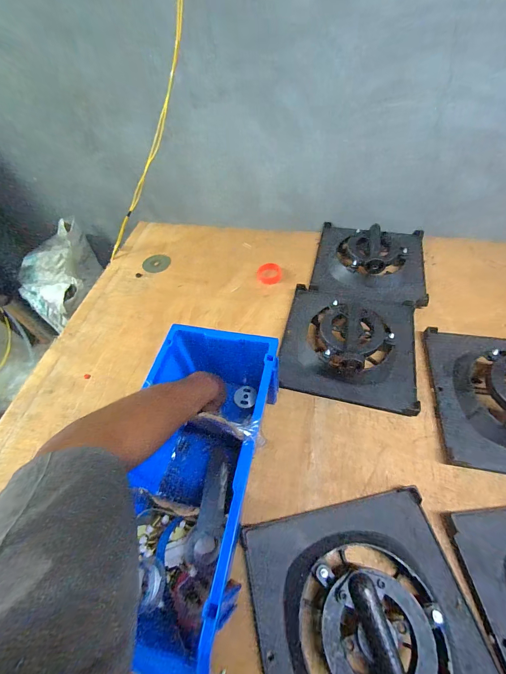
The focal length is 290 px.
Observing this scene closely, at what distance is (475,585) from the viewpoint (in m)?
0.42

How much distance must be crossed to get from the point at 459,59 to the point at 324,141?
11.74 inches

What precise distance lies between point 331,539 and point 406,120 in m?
0.91

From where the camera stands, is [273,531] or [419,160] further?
[419,160]

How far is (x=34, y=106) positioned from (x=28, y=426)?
89.5 cm

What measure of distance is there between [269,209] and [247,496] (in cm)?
81.5

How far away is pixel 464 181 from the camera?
0.77 metres

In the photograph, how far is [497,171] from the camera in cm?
73.9

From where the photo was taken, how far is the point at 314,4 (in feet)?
1.97

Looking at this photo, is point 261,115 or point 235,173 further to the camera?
point 235,173

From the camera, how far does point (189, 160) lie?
0.87 metres

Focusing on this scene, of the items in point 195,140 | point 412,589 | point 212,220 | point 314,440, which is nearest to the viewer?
point 412,589

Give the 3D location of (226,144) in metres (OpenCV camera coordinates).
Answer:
(-0.076, -0.541, 0.820)

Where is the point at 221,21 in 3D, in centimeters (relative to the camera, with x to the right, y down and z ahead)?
(-6.8, -68.7, 63.6)

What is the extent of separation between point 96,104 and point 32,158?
0.31 metres

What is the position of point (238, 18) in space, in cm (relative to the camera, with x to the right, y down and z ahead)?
(-3.1, -69.0, 63.1)

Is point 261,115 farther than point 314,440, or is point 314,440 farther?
point 261,115

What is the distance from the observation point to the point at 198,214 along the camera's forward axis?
3.296 feet

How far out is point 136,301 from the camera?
0.85m

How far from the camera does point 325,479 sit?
52.9 cm

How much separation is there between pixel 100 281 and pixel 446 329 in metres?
0.96

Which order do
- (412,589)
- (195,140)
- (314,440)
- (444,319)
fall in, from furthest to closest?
(195,140), (444,319), (314,440), (412,589)

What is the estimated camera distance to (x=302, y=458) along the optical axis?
555mm
